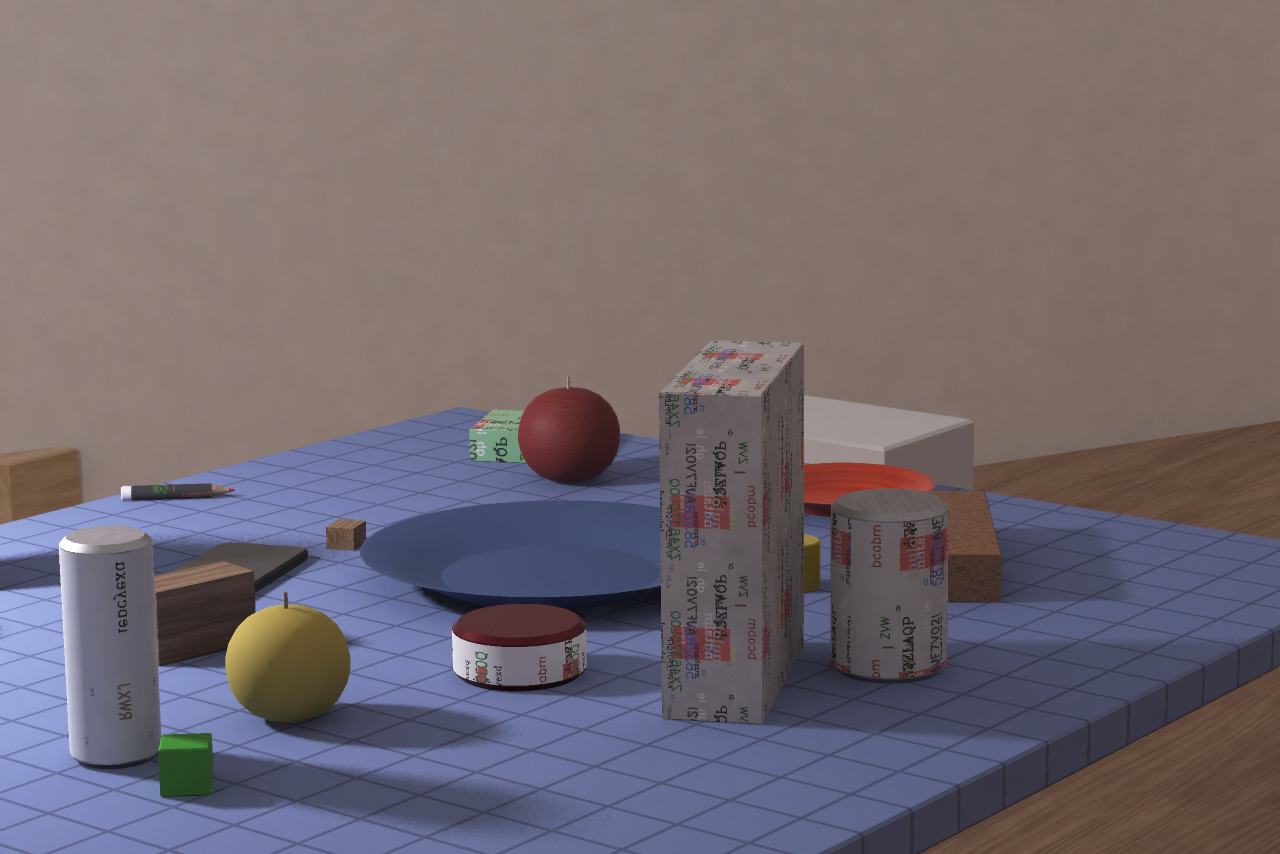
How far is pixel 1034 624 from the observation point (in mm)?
2006

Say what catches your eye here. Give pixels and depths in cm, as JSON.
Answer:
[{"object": "can", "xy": [889, 585], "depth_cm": 186.2}, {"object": "block", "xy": [201, 609], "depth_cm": 194.8}]

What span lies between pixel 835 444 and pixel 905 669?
169.6 cm

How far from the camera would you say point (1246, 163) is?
18.525 feet

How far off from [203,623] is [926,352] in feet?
11.522

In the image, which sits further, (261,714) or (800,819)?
(261,714)

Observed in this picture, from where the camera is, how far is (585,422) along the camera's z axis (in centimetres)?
237.7

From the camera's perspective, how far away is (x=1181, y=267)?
5615 mm

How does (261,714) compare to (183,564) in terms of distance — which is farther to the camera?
(183,564)

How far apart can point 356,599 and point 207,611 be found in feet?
0.516

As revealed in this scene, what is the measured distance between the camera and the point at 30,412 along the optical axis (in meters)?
4.555

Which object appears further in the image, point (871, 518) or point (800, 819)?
point (871, 518)

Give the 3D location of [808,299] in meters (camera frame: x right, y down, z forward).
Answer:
(0.293, -0.222, 5.215)

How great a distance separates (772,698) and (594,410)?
0.587m

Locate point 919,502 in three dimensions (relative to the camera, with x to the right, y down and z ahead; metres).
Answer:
(0.176, 0.047, 1.884)

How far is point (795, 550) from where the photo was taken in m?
1.911

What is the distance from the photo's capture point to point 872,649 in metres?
1.874

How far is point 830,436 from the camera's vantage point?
358.7cm
